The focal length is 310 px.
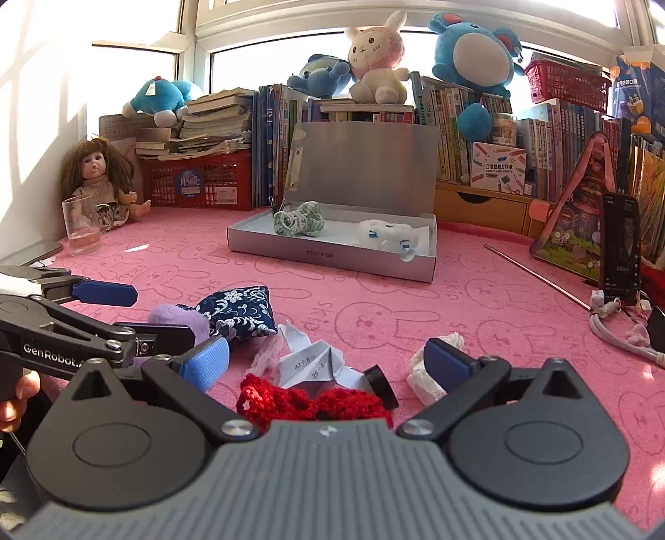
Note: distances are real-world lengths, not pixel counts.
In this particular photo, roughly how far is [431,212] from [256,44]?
2.561ft

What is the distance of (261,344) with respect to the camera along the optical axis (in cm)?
23.6

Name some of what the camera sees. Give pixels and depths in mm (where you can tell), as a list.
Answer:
- phone [621, 245]
- black cap [380, 384]: 184 mm
- crumpled white tissue [424, 374]
- glass [83, 224]
- doll [98, 179]: 550 mm

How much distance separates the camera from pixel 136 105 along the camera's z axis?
0.644m

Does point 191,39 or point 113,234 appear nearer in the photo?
point 113,234

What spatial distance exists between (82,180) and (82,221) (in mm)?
198

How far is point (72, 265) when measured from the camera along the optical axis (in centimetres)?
39.2

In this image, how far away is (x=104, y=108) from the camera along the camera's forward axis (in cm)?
60.8

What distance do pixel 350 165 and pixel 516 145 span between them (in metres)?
0.364

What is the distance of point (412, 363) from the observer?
0.730 ft

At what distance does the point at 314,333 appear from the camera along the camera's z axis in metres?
0.273

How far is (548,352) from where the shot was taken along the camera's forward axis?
0.236 m

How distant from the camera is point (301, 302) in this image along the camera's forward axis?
32.4cm

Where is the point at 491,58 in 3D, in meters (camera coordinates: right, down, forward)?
(0.359, -0.456, 0.505)

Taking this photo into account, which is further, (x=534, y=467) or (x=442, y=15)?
(x=442, y=15)

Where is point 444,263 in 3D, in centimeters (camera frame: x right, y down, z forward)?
(17.0, -0.2, 43.6)

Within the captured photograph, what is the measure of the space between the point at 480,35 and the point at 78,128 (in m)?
0.987

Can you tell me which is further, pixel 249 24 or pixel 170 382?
pixel 249 24
